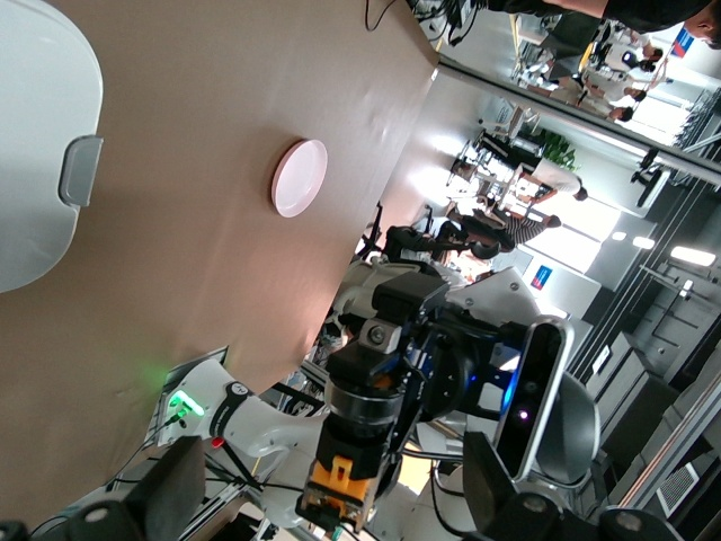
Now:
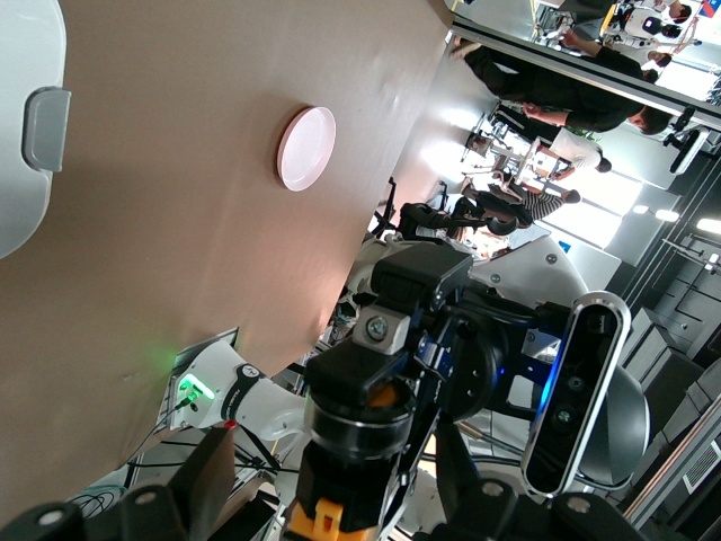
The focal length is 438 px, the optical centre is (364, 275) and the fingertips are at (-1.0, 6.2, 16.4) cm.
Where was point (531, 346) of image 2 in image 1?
[498, 359]
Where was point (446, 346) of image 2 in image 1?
[428, 353]
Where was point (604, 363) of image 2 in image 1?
[552, 370]
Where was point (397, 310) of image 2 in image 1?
[391, 321]
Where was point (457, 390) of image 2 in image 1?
[436, 391]
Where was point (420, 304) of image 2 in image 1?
[409, 318]
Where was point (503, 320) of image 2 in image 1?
[473, 335]
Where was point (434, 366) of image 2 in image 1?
[418, 367]
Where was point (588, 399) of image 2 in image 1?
[540, 399]
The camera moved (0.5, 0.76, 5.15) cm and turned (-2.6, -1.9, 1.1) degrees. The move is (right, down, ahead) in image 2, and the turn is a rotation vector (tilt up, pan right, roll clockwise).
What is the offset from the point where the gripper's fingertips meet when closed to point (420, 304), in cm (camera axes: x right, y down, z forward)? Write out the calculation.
Same point in image 1: (409, 318)
Lens distortion: small
Corrected for the turn = (409, 318) rotated by (2.6, 1.9, -1.1) degrees = (424, 297)
Disparity in y = 297 - 304 = -7 px, too small to triangulate
Depth by eye ≈ 19.9 cm
Right of the camera = (x - centre x) · depth / focal length = (420 - 364) · 19.9 / 438 = 2.5 cm
Down from the camera = (y - centre y) · depth / focal length = (304 - 275) · 19.9 / 438 = 1.3 cm
From the fingertips = (right, down, depth) - fingertips = (2.5, 1.3, 19.9) - (-1.0, 6.2, 16.4) = (3.5, -4.9, 3.5) cm
Would closing now pinch that exact spot? no
